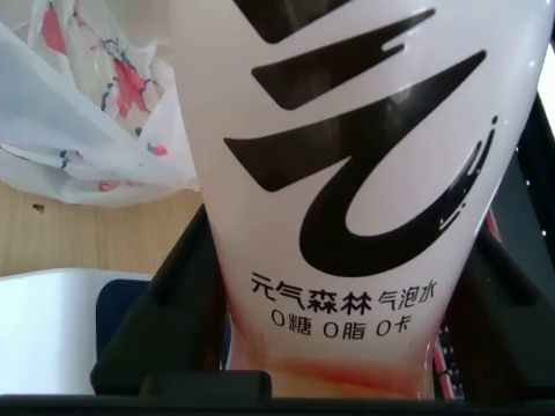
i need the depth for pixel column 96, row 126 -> approx. 7.6 in
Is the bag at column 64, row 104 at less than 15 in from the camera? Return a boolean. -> true
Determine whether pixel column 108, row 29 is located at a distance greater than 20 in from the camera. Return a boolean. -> false
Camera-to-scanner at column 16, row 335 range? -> approx. 4.8 in
